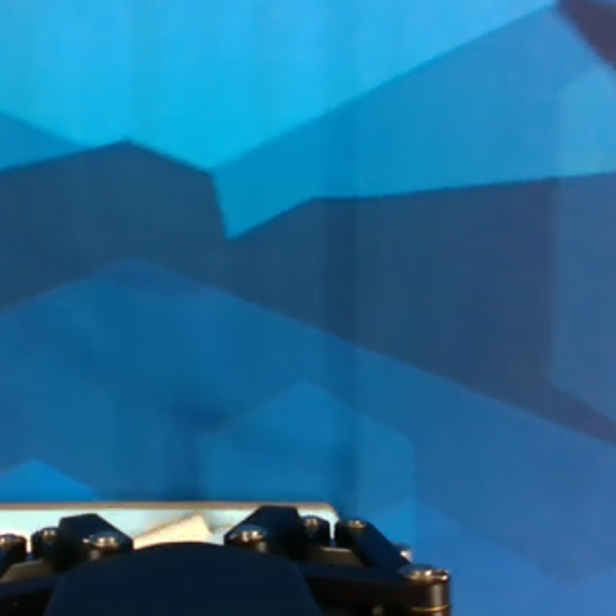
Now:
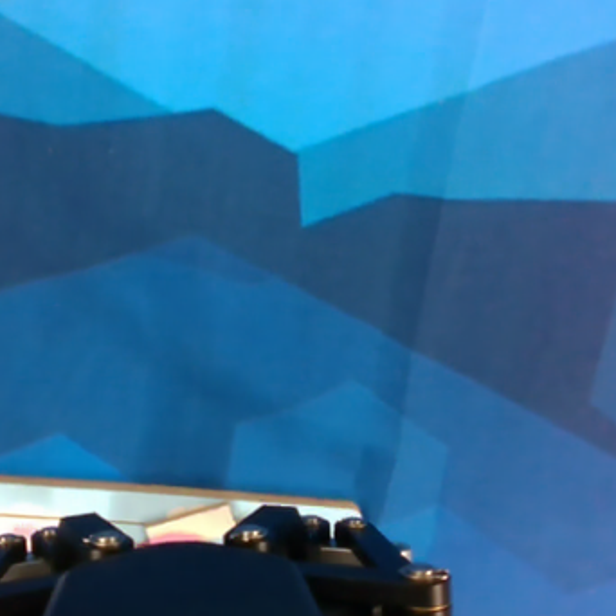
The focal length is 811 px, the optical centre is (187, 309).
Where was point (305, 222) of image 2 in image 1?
[230, 234]
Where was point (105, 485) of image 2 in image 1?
[83, 505]
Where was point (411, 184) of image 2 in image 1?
[325, 187]
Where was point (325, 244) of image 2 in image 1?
[251, 253]
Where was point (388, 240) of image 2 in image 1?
[311, 243]
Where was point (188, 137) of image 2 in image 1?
[107, 168]
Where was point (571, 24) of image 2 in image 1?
[454, 17]
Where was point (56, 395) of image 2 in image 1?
[20, 422]
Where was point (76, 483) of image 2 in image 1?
[55, 505]
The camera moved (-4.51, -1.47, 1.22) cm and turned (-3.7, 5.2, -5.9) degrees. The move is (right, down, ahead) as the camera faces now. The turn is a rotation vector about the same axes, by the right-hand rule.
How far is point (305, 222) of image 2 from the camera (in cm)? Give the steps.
In image 1: (230, 234)
Lens distortion: small
Corrected for the turn = (230, 234) rotated by (3.7, -5.2, 5.9) degrees = (167, 182)
Parallax in x = 167 − 305 = -138 px
Pixels from centre = 167 − 187 = -20 px
Depth = (focal length × move right − pixels from centre × move ahead) / parallax = (811 × (-4.51) − (-20) × 1.22) / (-138) = (-3657.61 − (-24.4)) / (-138) = -3633.21 / (-138) = 26.3 cm
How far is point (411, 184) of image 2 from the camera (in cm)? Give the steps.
In image 1: (325, 187)
Lens distortion: small
Corrected for the turn = (325, 187) rotated by (3.7, -5.2, 5.9) degrees = (266, 146)
Parallax in x = 266 − 411 = -145 px
Pixels from centre = 266 − 187 = 79 px
Depth = (focal length × move right − pixels from centre × move ahead) / parallax = (811 × (-4.51) − 79 × 1.22) / (-145) = (-3657.61 − 96.38) / (-145) = -3753.99 / (-145) = 25.9 cm
